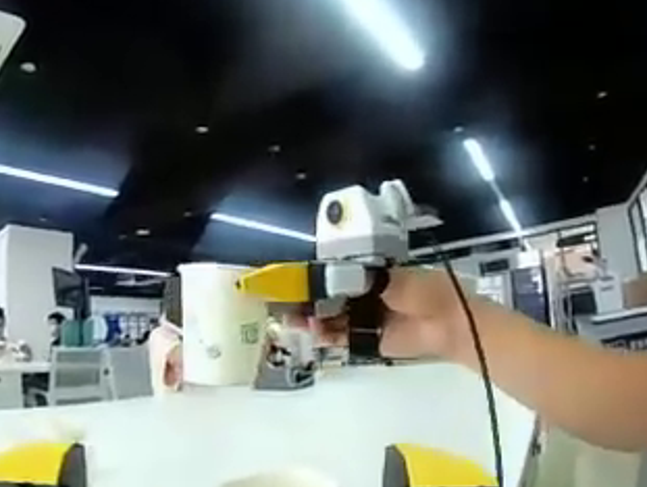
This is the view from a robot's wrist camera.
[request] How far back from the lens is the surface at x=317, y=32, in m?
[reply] 2.516 m
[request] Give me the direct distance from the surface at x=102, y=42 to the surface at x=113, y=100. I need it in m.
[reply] 0.653 m
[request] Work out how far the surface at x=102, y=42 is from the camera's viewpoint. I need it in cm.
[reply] 218.1 cm
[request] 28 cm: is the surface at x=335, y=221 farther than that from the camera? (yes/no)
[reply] Yes
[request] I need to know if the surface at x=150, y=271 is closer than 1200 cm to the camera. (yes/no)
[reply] Yes
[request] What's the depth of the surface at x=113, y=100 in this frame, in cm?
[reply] 277.4 cm
